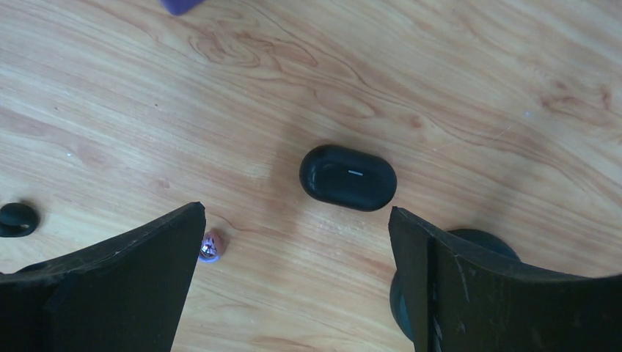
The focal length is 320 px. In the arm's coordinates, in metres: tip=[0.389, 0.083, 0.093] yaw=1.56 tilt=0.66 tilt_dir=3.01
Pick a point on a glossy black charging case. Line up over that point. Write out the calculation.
Glossy black charging case: at (348, 179)
Where the gripper would land: (290, 175)
Error right in the picture ~ 0.037 m
Error up in the picture ~ 0.001 m
Picture right, in the arm's axes = (cos(yaw), sin(yaw)) = (cos(1.56), sin(1.56)) = (0.011, 1.000)
Picture up, in the arm's axes = (-sin(yaw), cos(yaw)) = (-1.000, 0.011)
Move = error right * picture right + error up * picture up = 0.037 * (0.011, 1.000) + 0.001 * (-1.000, 0.011) = (-0.001, 0.037) m
New position = tip + move = (0.389, 0.083) + (-0.001, 0.037) = (0.388, 0.120) m
Distance to move = sqrt((-0.001)**2 + 0.037**2) = 0.037 m
Lined up to begin with (within 0.02 m)? 0.037 >= 0.02, so no
